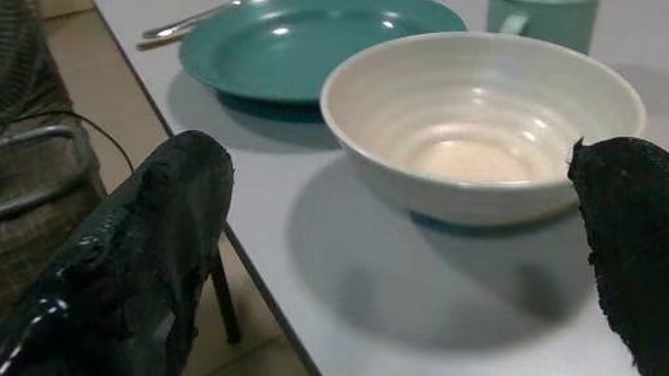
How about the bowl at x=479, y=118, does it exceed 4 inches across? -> Yes
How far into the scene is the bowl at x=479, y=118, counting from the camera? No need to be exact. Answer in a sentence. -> The camera is 12 inches from the bowl at x=479, y=118.
